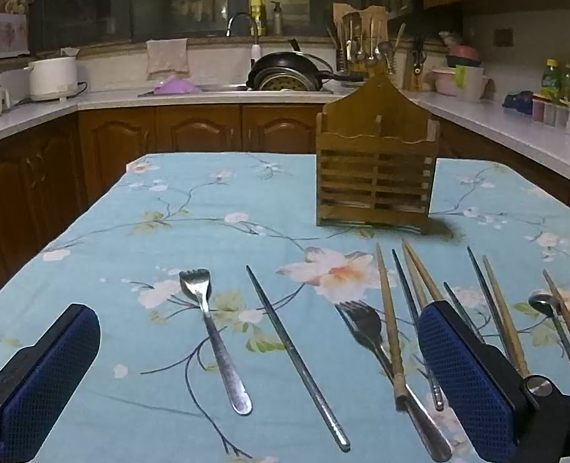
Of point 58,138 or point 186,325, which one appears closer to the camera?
point 186,325

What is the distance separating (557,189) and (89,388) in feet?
2.72

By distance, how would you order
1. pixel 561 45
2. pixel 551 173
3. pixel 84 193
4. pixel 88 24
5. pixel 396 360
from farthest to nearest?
pixel 88 24 > pixel 84 193 > pixel 561 45 > pixel 551 173 > pixel 396 360

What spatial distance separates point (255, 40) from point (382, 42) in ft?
2.07

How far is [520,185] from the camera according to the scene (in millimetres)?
625

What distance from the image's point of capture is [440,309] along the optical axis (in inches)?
4.02

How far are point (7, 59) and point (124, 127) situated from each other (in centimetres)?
101.4

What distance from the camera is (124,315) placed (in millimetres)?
300

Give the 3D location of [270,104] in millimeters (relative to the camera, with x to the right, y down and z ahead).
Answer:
(-50, -484, 1413)

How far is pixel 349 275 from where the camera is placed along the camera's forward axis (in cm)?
37.5

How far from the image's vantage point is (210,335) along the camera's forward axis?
28.9cm

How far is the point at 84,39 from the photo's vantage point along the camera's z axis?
185.3 centimetres

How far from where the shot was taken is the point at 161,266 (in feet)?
1.24

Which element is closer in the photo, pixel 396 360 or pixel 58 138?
pixel 396 360

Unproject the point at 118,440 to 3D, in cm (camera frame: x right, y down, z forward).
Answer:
(-9.6, 12.8, 19.1)

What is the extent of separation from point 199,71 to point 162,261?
67.69 inches

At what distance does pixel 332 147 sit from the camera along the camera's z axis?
0.44m

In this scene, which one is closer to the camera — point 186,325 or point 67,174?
point 186,325

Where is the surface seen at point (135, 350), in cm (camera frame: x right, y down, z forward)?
(-10.9, 9.1, 26.4)

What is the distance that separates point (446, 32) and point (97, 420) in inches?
90.51

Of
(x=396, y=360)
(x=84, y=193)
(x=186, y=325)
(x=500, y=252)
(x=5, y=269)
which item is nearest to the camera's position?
(x=396, y=360)

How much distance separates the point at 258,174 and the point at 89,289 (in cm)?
38.7

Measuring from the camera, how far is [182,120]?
4.687ft
